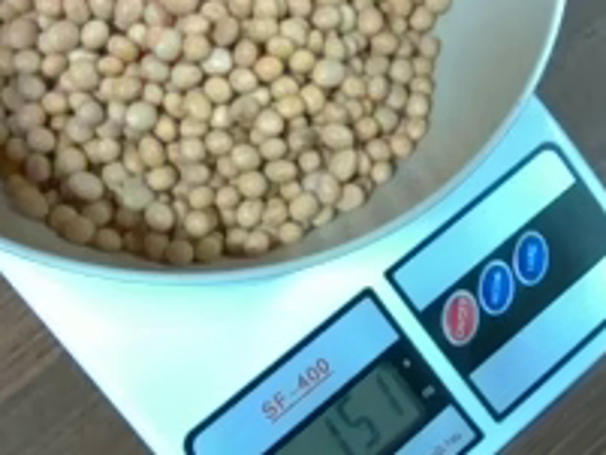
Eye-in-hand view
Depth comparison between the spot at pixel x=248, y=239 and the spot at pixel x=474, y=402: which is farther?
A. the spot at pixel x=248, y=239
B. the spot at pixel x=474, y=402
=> B
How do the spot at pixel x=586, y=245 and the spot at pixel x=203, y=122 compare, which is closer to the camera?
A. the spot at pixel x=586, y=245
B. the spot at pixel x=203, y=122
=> B
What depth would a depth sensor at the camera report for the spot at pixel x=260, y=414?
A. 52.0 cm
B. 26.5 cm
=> B
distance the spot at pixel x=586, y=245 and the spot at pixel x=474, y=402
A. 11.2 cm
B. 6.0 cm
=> B
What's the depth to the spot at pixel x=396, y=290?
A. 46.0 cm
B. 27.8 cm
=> B
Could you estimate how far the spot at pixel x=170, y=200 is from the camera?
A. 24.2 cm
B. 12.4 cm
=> A
